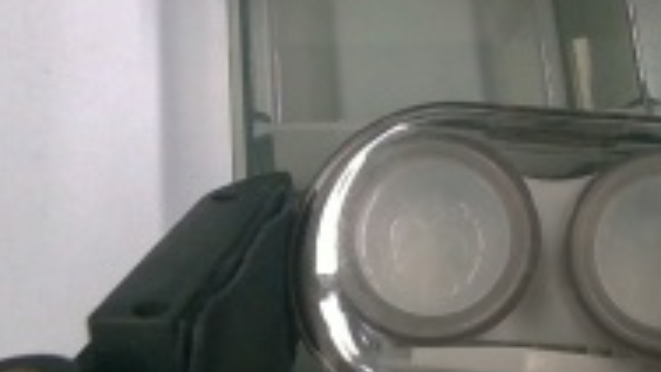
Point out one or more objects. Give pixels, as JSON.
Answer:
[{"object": "small clear oval case", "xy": [543, 268]}]

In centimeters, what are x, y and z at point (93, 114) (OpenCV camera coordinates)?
(-4.5, -1.4, 15.8)

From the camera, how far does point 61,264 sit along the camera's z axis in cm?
15.2

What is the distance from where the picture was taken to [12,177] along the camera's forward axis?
0.155 metres

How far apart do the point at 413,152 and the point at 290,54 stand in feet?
0.251

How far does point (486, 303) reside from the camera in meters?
0.082

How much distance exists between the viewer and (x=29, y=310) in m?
0.150

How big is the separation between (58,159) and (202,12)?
0.132 ft

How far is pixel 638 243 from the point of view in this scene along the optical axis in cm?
8.1

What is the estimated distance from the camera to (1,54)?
160 mm

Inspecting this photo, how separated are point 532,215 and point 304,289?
27mm

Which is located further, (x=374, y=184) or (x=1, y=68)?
(x=1, y=68)

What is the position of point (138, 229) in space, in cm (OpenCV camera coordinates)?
(-3.5, 0.8, 15.3)

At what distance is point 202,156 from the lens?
0.513ft

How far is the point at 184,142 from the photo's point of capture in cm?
15.7

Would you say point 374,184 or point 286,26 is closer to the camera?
point 374,184

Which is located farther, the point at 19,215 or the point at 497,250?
the point at 19,215
